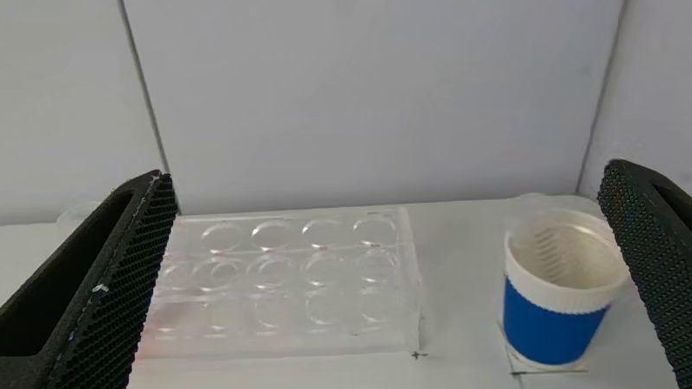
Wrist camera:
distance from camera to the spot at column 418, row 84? 49.3 cm
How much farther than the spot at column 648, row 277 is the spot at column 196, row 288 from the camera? 34.6 cm
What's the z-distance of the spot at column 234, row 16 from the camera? 44.9 cm
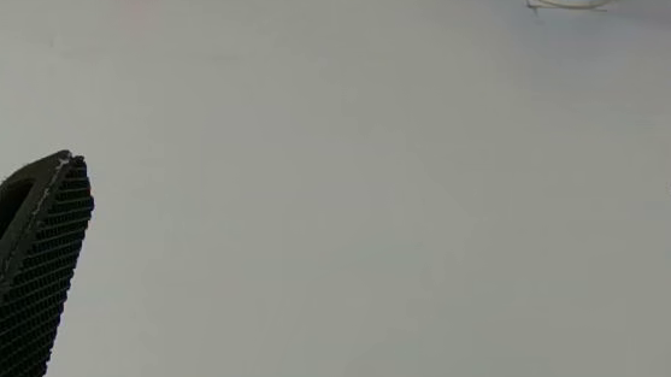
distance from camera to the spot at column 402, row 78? 43.0 cm
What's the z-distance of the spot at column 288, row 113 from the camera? 39.9 cm
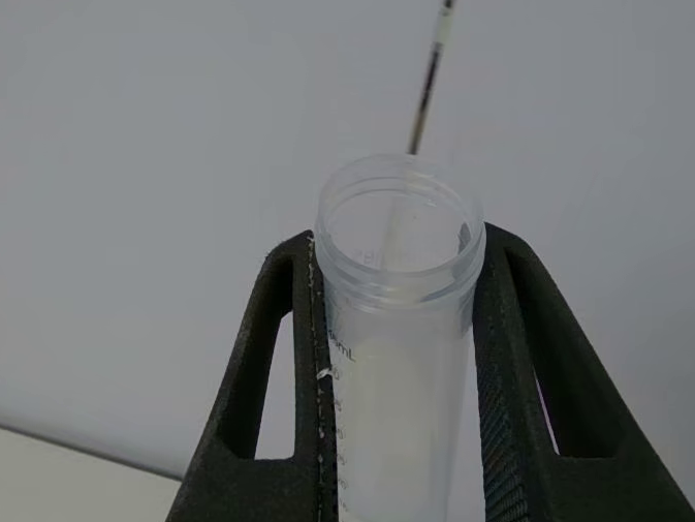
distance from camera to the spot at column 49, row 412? 49.2 cm
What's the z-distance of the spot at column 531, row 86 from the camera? 29.6 cm
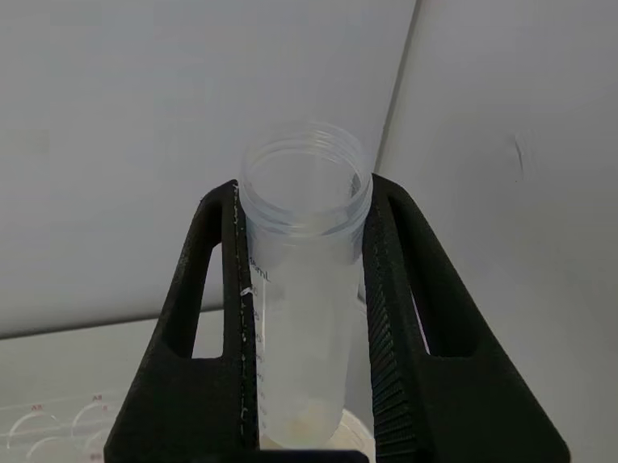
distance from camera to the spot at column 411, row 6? 31.1 cm
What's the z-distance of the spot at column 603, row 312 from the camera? 22.2 cm
